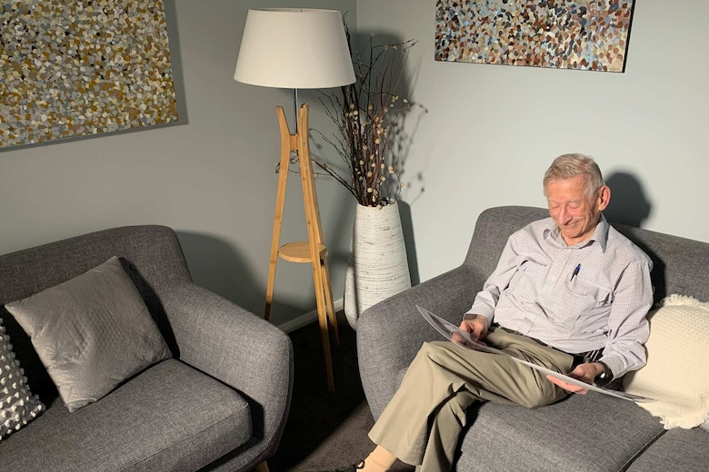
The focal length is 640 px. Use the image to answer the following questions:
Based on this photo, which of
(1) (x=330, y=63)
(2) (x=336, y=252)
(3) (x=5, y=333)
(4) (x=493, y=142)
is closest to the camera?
(3) (x=5, y=333)

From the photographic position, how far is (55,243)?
2.17 metres

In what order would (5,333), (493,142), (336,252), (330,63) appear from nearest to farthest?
(5,333)
(330,63)
(493,142)
(336,252)

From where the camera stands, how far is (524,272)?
7.18 ft

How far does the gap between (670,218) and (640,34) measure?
2.13 feet

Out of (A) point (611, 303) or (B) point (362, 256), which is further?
(B) point (362, 256)

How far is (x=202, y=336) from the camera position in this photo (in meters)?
2.17

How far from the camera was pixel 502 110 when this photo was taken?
2.65 meters

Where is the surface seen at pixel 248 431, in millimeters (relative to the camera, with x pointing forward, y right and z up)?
(1935, -323, -598)

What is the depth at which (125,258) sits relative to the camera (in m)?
2.29

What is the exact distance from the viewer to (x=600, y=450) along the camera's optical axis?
5.59 ft

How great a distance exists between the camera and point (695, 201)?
2.22 m

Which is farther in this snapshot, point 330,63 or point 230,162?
point 230,162

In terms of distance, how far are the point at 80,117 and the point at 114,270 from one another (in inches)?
22.7

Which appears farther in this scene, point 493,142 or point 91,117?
point 493,142

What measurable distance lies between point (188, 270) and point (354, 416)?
0.88 meters

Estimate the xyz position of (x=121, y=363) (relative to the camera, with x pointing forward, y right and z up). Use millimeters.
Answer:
(1999, -738, -404)

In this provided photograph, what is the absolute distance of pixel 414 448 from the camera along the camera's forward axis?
186 centimetres

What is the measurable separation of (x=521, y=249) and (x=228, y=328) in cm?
103

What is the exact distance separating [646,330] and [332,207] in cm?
168

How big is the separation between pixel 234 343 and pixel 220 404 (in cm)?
23

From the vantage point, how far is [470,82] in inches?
108

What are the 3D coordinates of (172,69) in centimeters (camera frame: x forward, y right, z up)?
(249, -71, 65)
